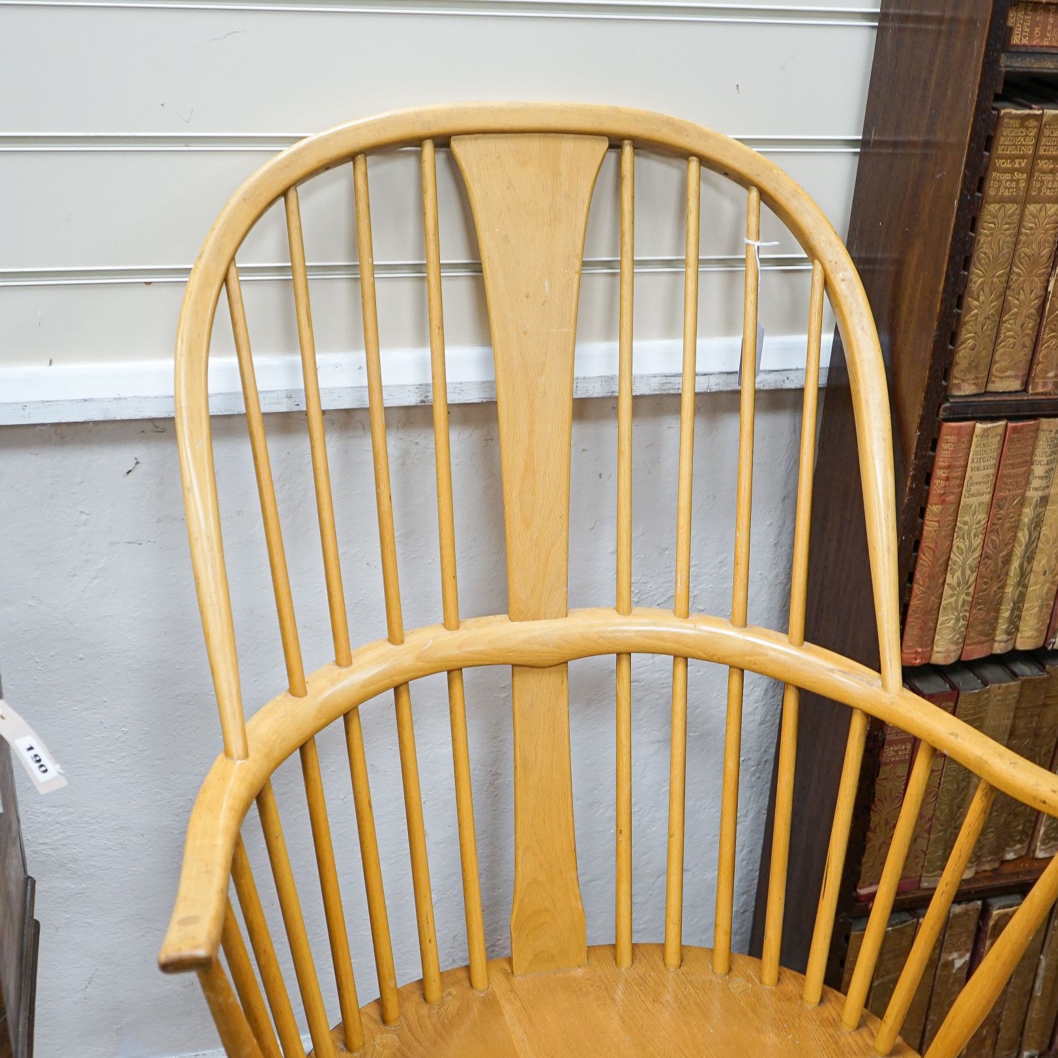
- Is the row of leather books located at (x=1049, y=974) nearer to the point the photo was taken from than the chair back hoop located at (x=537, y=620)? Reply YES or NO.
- NO
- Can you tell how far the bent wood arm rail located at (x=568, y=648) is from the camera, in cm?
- 140.7 centimeters
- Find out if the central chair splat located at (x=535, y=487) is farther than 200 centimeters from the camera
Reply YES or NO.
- NO
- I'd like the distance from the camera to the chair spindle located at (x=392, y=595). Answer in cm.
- 136.9 centimeters
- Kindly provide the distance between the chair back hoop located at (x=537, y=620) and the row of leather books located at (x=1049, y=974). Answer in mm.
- 629 millimeters
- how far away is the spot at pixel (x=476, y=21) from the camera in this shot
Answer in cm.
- 136.9 centimeters
